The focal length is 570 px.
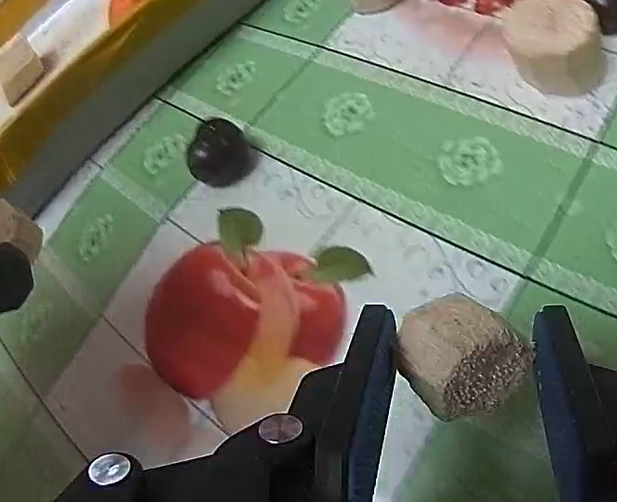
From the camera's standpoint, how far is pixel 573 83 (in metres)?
0.187

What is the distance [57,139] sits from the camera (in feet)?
0.823

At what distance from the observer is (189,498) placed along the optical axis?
80 millimetres

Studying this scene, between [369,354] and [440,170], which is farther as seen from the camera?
[440,170]

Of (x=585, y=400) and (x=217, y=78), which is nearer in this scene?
(x=585, y=400)

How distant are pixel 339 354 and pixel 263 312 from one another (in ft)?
0.104

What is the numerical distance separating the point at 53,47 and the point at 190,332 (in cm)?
25.7

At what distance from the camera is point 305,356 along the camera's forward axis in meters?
0.184

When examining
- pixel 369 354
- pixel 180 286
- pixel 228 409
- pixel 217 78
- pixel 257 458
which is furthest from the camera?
pixel 217 78

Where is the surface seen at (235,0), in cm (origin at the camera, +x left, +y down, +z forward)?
(4.2, -12.4, 27.2)

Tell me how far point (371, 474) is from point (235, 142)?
15.8cm

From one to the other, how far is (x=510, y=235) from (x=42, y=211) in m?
0.221

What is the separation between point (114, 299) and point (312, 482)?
0.166 meters

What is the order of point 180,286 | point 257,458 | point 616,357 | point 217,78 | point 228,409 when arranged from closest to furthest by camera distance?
point 257,458 < point 616,357 < point 228,409 < point 180,286 < point 217,78

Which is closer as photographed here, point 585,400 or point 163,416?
point 585,400

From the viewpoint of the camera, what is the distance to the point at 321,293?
191 millimetres

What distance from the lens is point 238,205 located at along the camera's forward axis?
223 mm

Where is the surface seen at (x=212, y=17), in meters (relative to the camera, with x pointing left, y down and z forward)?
(0.053, -0.114, 0.269)

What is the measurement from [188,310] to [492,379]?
12.8 cm

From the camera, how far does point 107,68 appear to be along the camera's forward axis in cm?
24.6

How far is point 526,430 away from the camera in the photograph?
0.485 feet

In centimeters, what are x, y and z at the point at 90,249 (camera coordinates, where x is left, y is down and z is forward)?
(9.7, 0.2, 24.2)

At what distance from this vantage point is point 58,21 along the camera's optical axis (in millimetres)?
367
